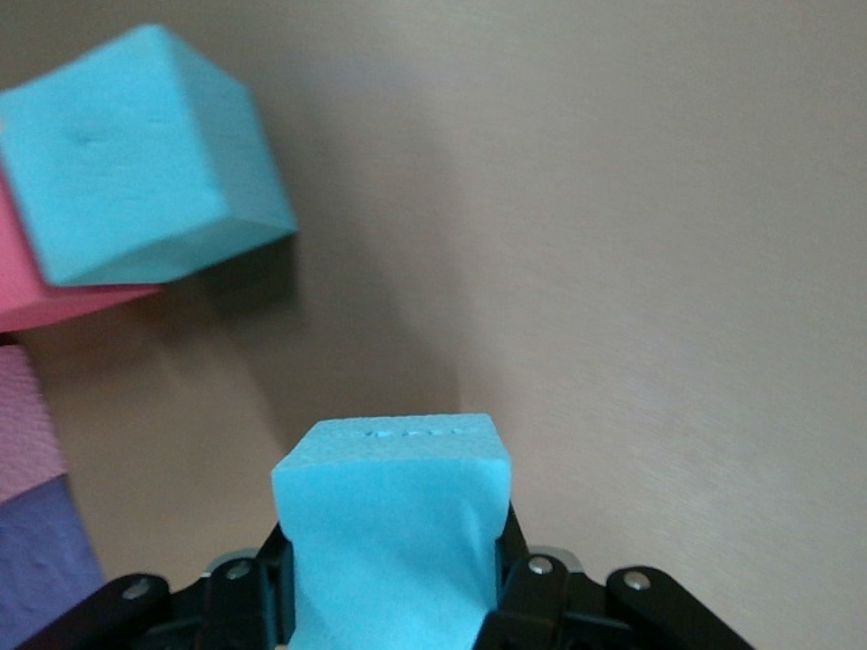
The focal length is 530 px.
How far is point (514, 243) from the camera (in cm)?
20.2
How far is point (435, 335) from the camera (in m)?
0.21
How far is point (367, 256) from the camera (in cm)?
20.8
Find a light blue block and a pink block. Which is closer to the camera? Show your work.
Light blue block: pixel (393, 504), depth: about 12.7 cm
Pink block: pixel (31, 304), depth: about 16.2 cm
Depths: 12.7 < 16.2
Closer to the camera: light blue block
